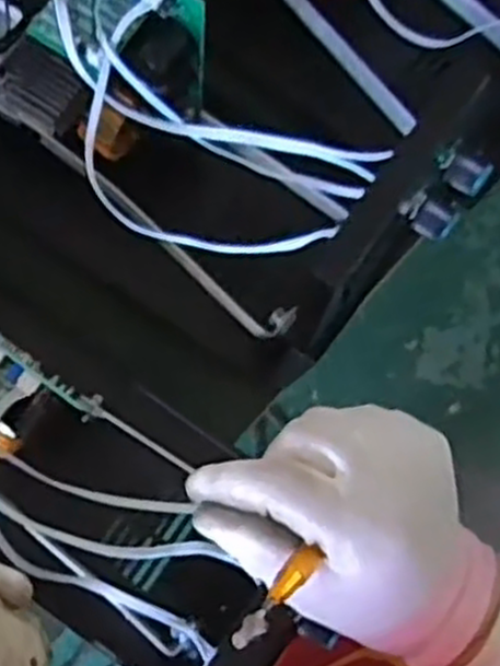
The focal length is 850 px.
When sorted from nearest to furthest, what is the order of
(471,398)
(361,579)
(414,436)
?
(361,579), (414,436), (471,398)

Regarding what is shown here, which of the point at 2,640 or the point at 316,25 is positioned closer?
the point at 2,640

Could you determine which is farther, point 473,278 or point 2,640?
point 473,278

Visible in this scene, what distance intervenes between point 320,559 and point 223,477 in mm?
47

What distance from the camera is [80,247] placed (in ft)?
1.927

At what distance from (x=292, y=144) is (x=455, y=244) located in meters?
1.088

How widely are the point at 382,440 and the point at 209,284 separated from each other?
24.3 centimetres

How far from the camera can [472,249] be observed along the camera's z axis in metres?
1.496

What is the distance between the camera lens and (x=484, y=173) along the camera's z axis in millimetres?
444

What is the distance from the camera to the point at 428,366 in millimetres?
1449

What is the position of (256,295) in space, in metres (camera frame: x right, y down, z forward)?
(0.003, -0.024, 0.565)

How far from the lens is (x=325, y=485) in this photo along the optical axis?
0.316m

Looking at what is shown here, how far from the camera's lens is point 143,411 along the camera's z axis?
560 millimetres

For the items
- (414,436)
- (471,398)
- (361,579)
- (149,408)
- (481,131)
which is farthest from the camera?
(471,398)

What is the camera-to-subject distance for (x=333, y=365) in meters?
1.441

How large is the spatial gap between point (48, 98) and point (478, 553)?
389 millimetres

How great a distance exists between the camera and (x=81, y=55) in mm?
455

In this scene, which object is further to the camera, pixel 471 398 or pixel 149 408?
pixel 471 398

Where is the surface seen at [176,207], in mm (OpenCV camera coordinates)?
(-53, -90, 611)

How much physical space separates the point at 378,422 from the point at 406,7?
1.315ft

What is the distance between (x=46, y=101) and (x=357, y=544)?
38.0 cm

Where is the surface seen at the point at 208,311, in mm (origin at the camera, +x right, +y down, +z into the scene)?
(-29, -15, 579)

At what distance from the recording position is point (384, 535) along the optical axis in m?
0.317
